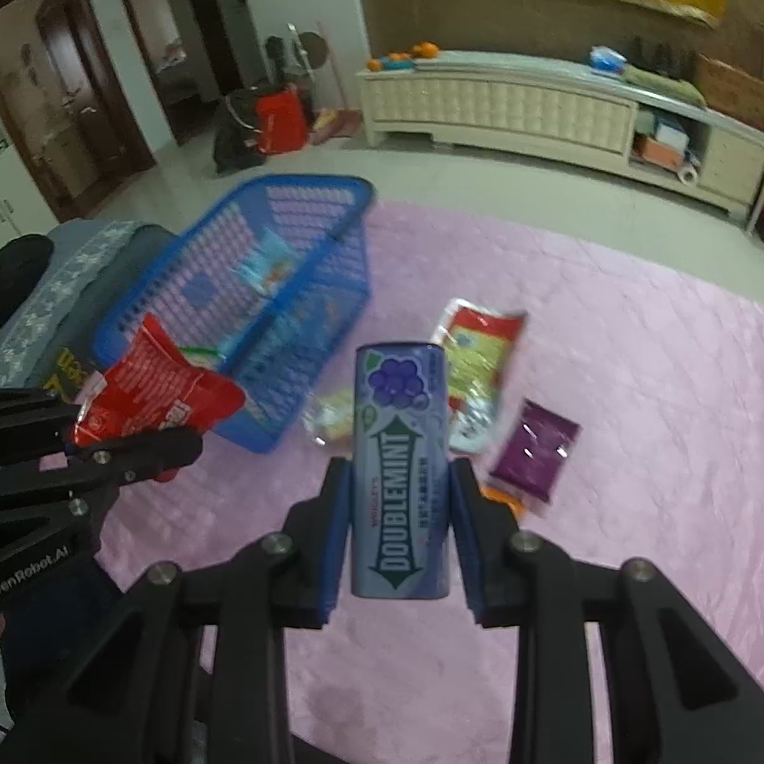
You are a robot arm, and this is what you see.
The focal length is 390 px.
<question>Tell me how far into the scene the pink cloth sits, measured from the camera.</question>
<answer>30.7 cm.</answer>
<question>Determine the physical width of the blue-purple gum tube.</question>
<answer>2.7 cm.</answer>
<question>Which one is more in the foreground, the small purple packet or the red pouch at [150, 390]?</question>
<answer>The red pouch.</answer>
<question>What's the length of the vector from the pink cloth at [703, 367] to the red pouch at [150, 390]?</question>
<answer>44.6 cm.</answer>
